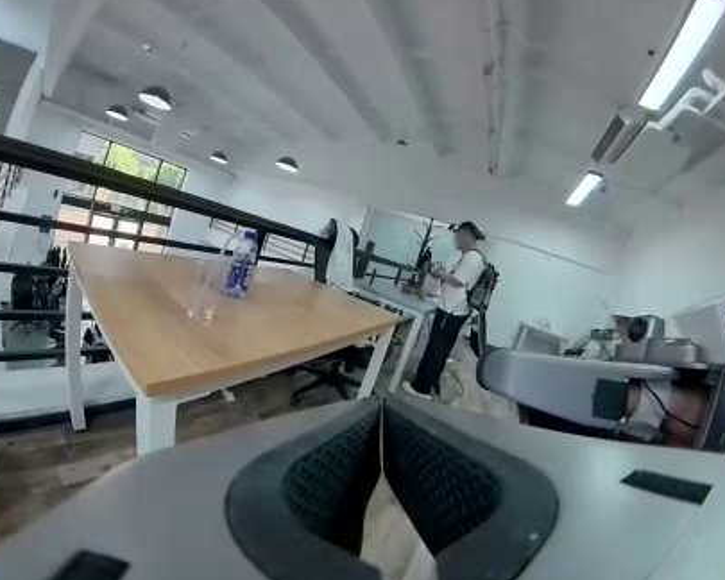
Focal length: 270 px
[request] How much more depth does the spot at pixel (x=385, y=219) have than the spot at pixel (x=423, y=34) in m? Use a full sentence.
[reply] From the camera, the spot at pixel (x=385, y=219) is more distant than the spot at pixel (x=423, y=34) by 3.43 m.
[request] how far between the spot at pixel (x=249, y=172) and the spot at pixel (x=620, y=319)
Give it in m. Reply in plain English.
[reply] Straight-line distance, the spot at pixel (x=249, y=172) to the spot at pixel (x=620, y=319): 9.33 m.
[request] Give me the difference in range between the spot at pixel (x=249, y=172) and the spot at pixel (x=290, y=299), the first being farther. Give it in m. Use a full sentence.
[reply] The spot at pixel (x=249, y=172) sits deeper in the scene than the spot at pixel (x=290, y=299), by 5.90 m.
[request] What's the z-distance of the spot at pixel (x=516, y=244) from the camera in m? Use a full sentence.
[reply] Along the camera's viewing axis, the spot at pixel (x=516, y=244) is 4.78 m out.
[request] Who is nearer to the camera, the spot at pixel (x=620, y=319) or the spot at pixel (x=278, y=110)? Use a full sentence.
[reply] Of the spot at pixel (x=620, y=319) and the spot at pixel (x=278, y=110), the camera is closer to the spot at pixel (x=620, y=319).
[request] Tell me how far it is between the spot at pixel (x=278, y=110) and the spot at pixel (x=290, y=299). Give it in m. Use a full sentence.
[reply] The spot at pixel (x=290, y=299) lies at a distance from the spot at pixel (x=278, y=110) of about 5.89 m.
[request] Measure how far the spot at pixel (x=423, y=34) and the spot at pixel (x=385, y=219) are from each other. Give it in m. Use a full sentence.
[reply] The Euclidean distance from the spot at pixel (x=423, y=34) to the spot at pixel (x=385, y=219) measures 3.74 m.
